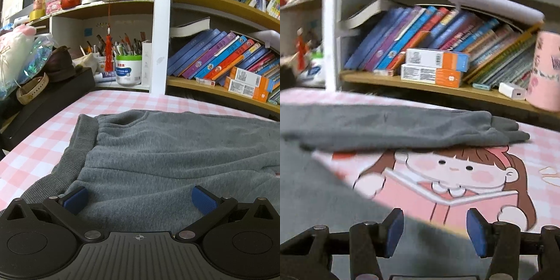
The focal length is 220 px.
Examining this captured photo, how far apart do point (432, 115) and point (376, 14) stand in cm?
36.7

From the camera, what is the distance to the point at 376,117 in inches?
15.02

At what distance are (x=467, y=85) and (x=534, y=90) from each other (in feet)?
0.541

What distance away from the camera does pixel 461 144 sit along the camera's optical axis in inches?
13.21

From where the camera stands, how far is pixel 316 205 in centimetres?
19.8

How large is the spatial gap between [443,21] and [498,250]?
0.563m

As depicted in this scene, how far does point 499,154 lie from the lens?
1.075 ft

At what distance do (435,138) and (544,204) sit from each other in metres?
0.177

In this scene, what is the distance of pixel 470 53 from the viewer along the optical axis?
1.716 ft

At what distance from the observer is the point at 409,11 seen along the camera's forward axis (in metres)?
0.536

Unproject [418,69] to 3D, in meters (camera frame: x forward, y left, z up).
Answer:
(0.530, 0.003, 0.169)

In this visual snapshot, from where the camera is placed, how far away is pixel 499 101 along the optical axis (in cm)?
47.5

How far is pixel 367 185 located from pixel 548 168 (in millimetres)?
254

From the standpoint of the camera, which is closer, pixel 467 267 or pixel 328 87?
pixel 467 267

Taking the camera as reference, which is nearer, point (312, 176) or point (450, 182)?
point (312, 176)

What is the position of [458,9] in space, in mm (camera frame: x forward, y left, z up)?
(459, -83, 303)

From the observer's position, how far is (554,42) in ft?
1.195

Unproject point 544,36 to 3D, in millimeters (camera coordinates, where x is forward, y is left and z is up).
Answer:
(376, -246, 216)

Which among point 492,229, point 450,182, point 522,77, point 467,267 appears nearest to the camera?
point 492,229

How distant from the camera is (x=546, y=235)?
0.243ft

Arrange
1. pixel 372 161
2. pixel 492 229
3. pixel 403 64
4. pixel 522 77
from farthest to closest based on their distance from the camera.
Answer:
pixel 403 64, pixel 522 77, pixel 372 161, pixel 492 229

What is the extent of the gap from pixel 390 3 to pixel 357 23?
4.20 inches
